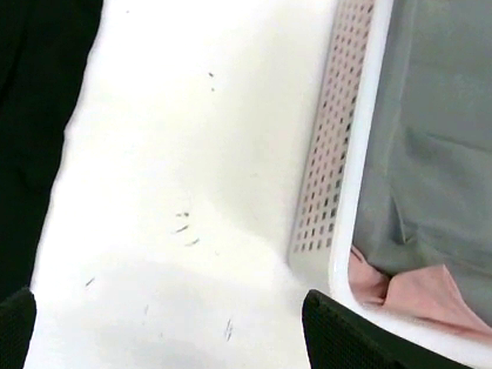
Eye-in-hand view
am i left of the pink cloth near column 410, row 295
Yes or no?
Yes.
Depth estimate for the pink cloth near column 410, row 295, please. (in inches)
12.5
